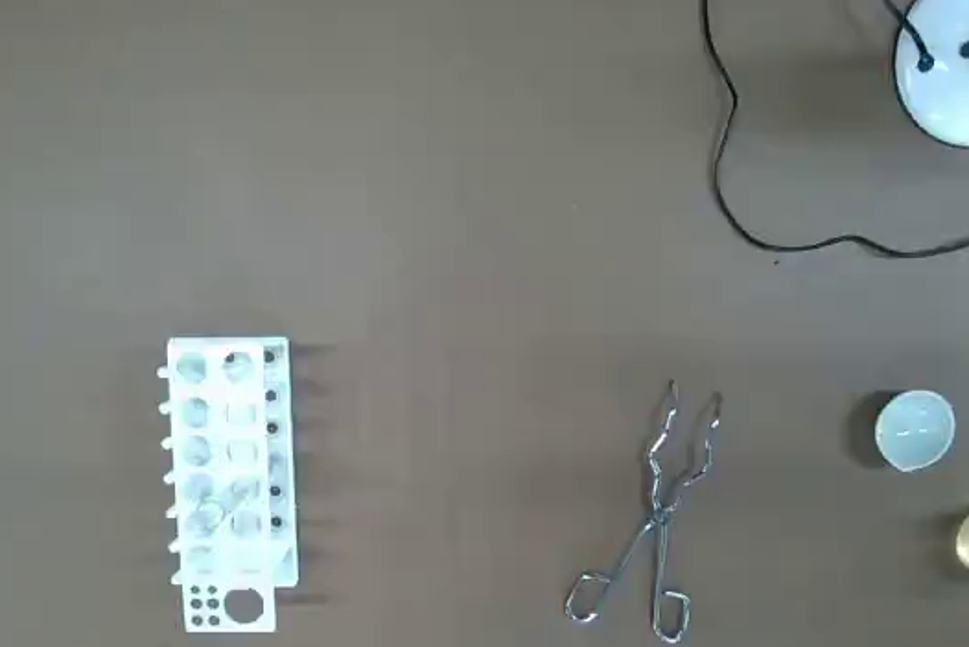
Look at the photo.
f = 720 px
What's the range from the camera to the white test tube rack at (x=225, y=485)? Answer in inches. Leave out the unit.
20.9

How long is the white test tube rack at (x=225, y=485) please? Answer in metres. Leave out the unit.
0.225

